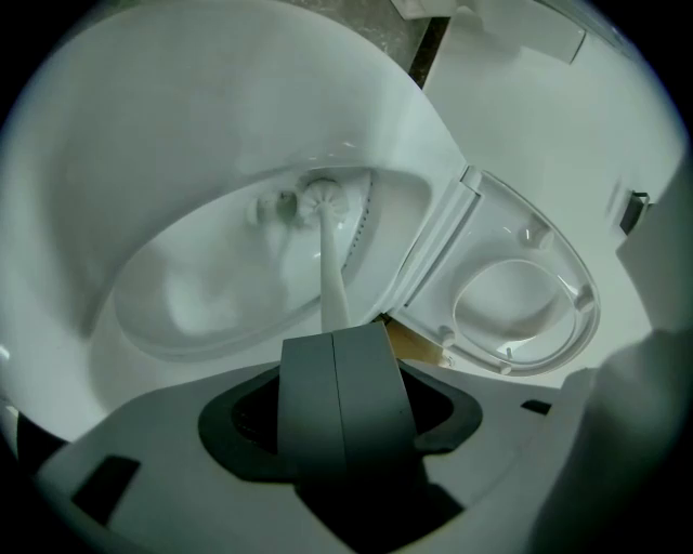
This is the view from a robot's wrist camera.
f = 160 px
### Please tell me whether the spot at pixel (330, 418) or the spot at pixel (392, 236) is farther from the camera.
Of the spot at pixel (330, 418) and the spot at pixel (392, 236), the more distant from the viewpoint is the spot at pixel (392, 236).

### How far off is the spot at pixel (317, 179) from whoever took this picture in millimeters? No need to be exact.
Seen from the camera, the spot at pixel (317, 179) lies at a depth of 211 mm.

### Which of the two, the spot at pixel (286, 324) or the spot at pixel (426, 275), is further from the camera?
In this photo, of the spot at pixel (286, 324) and the spot at pixel (426, 275), the more distant one is the spot at pixel (426, 275).

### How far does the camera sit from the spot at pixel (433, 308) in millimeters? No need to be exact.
Judging by eye, the spot at pixel (433, 308) is 385 mm from the camera.

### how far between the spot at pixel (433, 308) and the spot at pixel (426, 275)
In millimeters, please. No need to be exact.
A string stretched from the spot at pixel (433, 308) to the spot at pixel (426, 275) would measure 95 mm.

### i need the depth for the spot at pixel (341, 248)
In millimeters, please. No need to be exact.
The image puts the spot at pixel (341, 248) at a depth of 372 mm.

